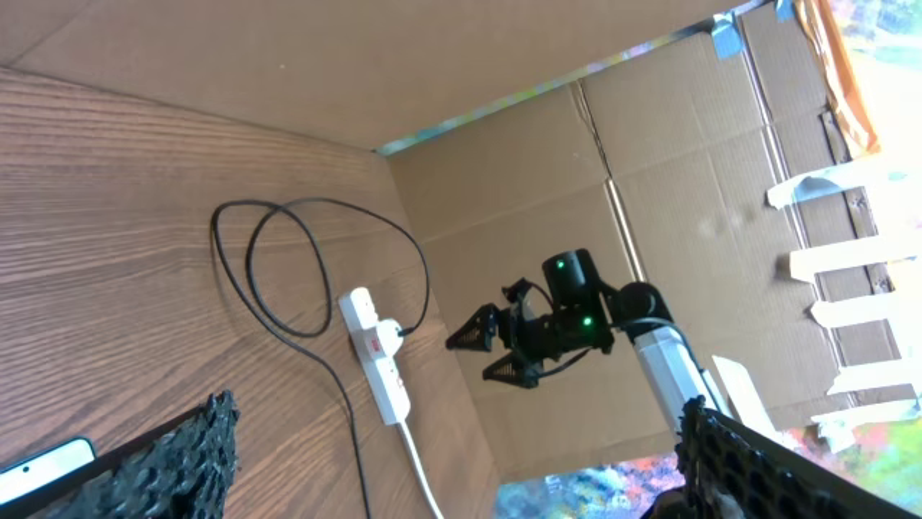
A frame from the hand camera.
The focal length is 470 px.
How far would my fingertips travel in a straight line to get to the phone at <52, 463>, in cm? 34 cm
